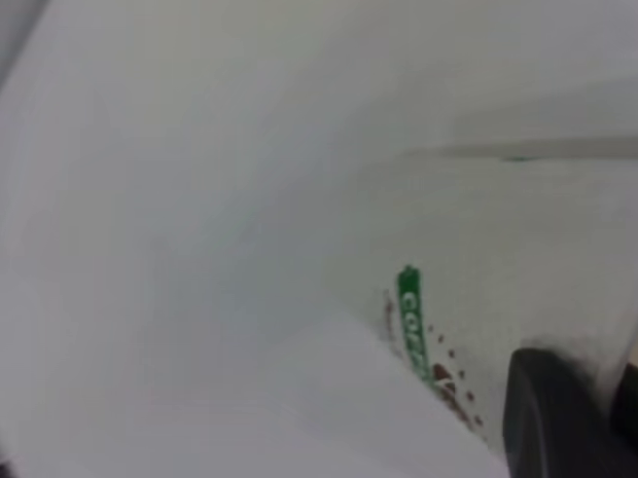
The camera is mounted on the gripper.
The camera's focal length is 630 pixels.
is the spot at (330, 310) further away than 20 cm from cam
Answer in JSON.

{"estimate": true}

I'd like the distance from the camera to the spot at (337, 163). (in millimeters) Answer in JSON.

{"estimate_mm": 267}

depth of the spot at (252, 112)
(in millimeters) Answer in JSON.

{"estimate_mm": 291}

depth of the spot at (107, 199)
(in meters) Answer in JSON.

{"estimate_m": 0.373}

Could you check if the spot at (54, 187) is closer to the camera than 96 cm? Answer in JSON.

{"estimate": true}

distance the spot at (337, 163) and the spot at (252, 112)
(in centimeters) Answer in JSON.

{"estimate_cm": 5.2}

